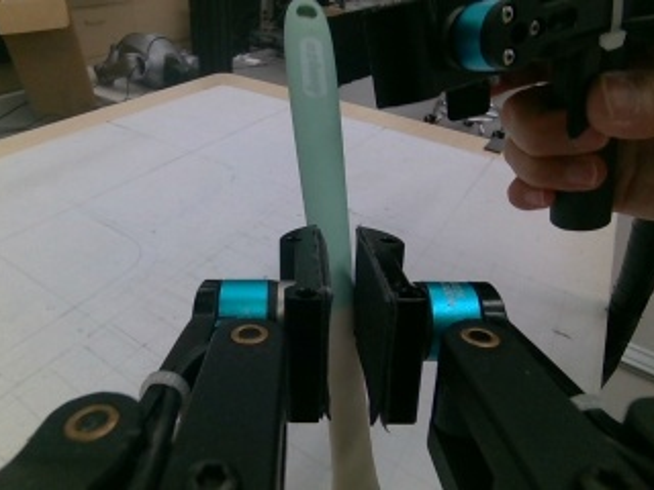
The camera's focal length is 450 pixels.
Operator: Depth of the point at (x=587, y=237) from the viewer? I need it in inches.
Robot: 14.7 inches.
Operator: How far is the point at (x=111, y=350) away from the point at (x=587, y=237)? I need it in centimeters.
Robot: 36.3 centimeters.
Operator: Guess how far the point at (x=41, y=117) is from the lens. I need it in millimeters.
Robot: 2022 millimeters.
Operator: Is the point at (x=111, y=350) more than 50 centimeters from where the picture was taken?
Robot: No.
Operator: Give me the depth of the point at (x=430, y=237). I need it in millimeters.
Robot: 352 millimeters.
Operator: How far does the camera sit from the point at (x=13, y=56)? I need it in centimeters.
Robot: 180.4 centimeters.
